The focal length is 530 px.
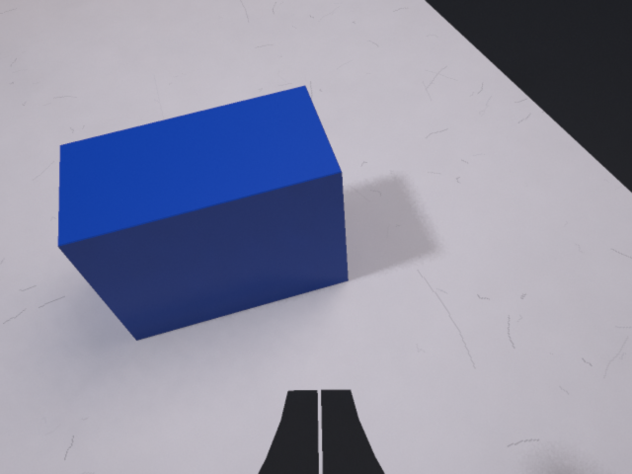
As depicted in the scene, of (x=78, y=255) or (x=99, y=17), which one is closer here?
(x=78, y=255)

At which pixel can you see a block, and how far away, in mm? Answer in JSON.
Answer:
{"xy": [205, 212], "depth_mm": 218}

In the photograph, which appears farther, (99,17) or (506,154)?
(99,17)

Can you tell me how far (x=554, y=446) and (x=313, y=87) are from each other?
27.9cm

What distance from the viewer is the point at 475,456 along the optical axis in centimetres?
23.6

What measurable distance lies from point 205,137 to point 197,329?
0.344ft

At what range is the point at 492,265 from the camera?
29.2 centimetres

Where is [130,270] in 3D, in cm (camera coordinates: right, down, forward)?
(-8.2, 1.5, 23.4)

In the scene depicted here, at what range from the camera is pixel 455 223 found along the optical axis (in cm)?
31.0

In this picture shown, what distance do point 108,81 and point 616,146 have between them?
4.299ft

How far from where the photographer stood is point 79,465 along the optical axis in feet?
0.811

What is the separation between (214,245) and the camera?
237mm

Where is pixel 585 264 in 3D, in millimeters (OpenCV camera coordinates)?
(146, 15, 288)

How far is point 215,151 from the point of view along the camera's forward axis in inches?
9.21

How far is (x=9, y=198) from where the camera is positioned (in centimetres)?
35.1

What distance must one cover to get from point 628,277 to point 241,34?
1.102ft

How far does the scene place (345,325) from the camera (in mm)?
278

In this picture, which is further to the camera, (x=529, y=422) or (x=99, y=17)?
(x=99, y=17)
